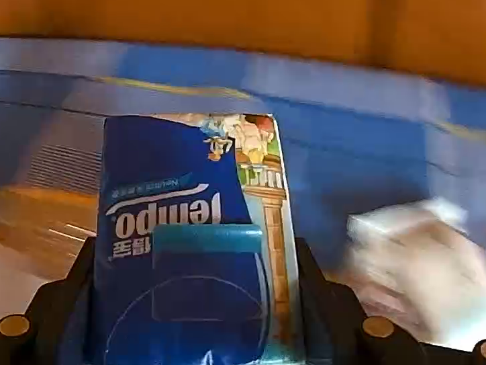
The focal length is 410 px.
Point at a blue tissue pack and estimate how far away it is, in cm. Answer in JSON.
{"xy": [194, 290], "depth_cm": 9.2}
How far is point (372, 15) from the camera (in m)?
0.369
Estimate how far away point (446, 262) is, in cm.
21.9
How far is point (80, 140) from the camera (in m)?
0.364
